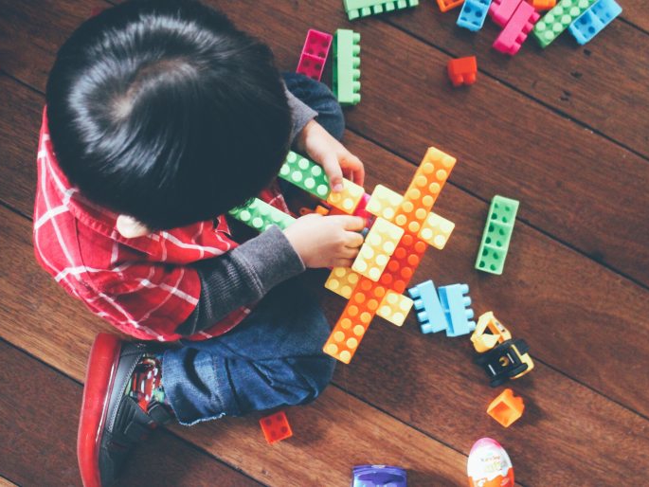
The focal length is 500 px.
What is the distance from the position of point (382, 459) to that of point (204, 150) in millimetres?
662

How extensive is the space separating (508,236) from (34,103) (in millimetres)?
811

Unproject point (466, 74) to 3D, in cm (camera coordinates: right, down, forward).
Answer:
(23, -27, 82)

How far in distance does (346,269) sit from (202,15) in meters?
0.36

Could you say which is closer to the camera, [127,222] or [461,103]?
[127,222]

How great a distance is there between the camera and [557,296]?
862 mm

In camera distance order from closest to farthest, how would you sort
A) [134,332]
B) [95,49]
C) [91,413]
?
[95,49] < [134,332] < [91,413]

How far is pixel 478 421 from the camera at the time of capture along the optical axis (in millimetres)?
862

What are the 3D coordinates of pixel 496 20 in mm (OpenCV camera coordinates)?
(283, -368, 834)

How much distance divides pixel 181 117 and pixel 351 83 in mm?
470

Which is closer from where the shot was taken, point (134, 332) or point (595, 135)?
point (134, 332)

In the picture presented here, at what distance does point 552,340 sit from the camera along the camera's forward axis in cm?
86

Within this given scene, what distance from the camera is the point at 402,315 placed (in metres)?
0.65

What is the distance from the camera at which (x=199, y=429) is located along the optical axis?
0.83 m

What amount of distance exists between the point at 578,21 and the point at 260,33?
527mm

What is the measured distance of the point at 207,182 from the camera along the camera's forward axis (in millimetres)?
414

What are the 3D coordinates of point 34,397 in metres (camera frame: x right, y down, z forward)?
(-0.49, 0.26, 0.81)

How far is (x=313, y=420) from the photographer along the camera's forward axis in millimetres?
847

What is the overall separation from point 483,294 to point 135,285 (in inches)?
22.4

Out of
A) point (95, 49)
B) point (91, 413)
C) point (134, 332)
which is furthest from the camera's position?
point (91, 413)

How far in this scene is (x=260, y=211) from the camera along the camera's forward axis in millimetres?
671

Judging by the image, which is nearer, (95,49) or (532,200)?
(95,49)

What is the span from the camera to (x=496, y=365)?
2.69 ft
